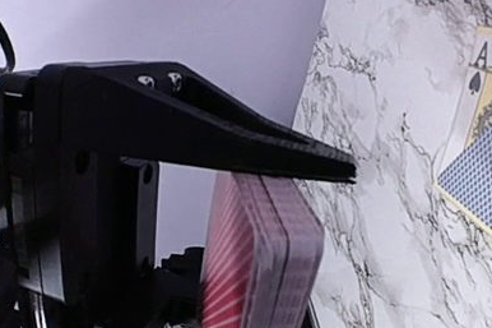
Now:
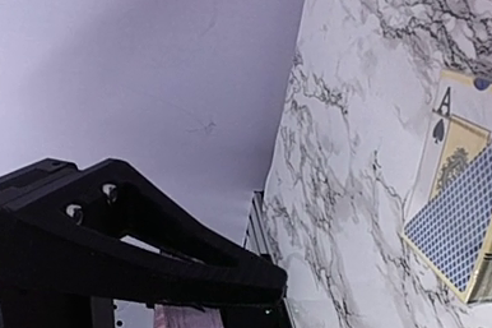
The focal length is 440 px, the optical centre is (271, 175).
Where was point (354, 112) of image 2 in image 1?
[383, 78]
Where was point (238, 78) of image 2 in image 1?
[262, 49]
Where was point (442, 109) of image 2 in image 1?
[479, 62]
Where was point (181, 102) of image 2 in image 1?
[203, 70]
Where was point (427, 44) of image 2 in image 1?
[461, 9]
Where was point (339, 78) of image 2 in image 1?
[367, 47]
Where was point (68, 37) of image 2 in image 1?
[94, 0]
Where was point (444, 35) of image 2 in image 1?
[478, 0]
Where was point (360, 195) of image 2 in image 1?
[386, 157]
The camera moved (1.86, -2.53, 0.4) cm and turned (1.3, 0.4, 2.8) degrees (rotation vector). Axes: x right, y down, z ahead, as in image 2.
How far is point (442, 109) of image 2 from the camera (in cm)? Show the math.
In image 1: (479, 62)
Lens distortion: too large to triangulate
Depth by eye ≈ 19.4 cm
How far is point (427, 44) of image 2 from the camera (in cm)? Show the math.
In image 1: (461, 9)
Lens distortion: too large to triangulate
Depth by eye ≈ 24.1 cm
